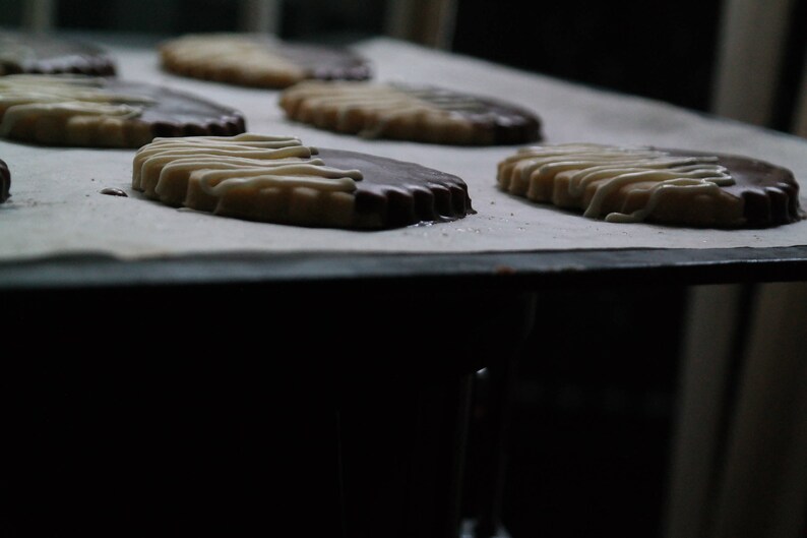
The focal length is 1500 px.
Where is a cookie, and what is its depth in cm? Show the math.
Location: (297, 182)
Opposite edges: (132, 167), (471, 203)
Size in the image = sqrt((471 - 132)^2 + (203 - 167)^2) = 341 px
Physical size ≈ 6.7 cm
Depth = focal length * physical size / size in the image = 1500 * 6.7 / 341 = 29.5 cm
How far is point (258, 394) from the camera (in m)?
0.259
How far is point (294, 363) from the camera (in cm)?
25.8
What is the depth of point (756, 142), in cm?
40.1
